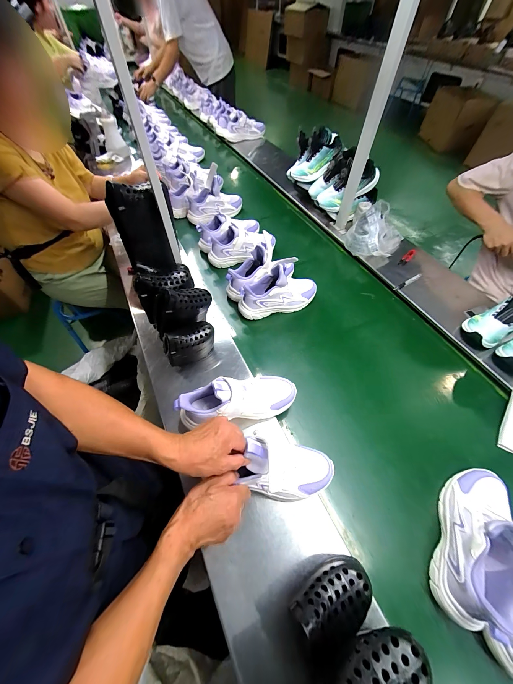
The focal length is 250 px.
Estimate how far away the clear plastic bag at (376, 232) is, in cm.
91.3
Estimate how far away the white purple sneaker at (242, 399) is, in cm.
53.2
